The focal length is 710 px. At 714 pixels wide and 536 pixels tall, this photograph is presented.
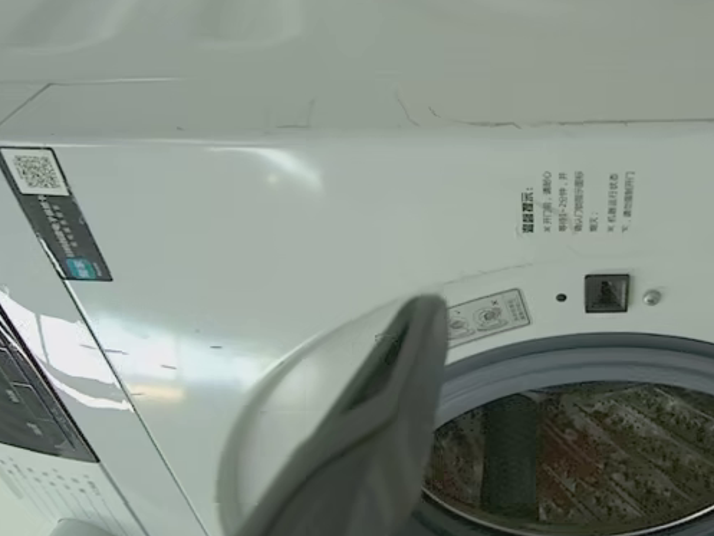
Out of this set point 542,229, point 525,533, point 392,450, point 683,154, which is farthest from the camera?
point 525,533

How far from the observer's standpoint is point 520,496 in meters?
0.66

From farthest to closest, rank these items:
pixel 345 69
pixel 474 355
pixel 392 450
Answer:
pixel 474 355, pixel 345 69, pixel 392 450

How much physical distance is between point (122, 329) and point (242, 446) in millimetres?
100

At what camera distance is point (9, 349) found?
406 millimetres

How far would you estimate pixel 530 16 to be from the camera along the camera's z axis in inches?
14.24

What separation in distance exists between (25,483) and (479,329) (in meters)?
0.31

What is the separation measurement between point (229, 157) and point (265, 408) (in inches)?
6.29

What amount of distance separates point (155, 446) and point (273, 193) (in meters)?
0.19

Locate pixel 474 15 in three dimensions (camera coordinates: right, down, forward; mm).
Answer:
(60, -134, 375)

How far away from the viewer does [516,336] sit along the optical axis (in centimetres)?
35.6

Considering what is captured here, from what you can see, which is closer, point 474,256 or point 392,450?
point 392,450

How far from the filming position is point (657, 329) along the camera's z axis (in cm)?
33.6

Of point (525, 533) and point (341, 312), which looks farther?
point (525, 533)

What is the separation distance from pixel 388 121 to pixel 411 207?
36 mm

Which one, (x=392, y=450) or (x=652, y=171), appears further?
(x=652, y=171)

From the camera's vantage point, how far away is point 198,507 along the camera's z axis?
1.512 feet

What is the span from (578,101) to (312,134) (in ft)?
0.34

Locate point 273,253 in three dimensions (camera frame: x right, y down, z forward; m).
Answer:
(-0.033, -0.006, 0.325)

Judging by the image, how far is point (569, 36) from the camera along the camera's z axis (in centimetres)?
33.4

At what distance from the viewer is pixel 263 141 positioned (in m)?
0.29

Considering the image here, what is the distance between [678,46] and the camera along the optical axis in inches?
12.03

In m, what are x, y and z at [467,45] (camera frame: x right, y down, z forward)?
(0.051, -0.107, 0.339)
